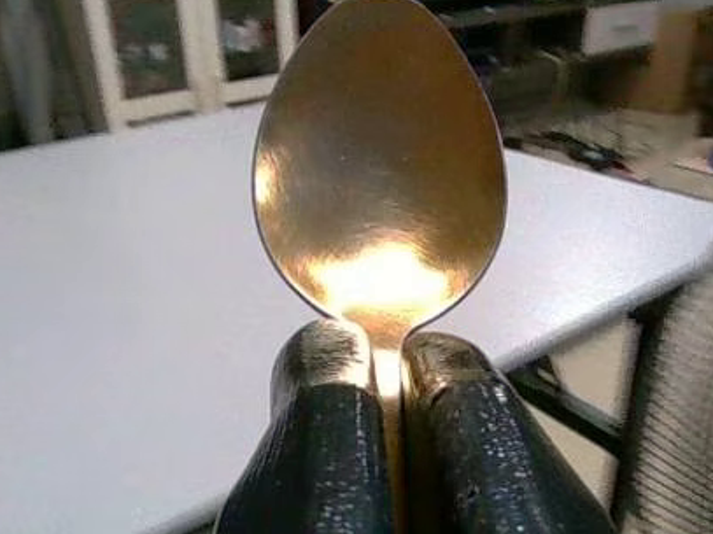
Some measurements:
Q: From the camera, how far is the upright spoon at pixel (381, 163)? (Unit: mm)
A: 121mm
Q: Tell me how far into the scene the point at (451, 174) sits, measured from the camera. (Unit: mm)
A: 121mm
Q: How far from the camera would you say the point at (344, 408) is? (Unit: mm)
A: 72mm
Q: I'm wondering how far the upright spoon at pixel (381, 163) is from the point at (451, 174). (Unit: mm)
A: 12mm
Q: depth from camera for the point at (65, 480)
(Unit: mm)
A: 297mm
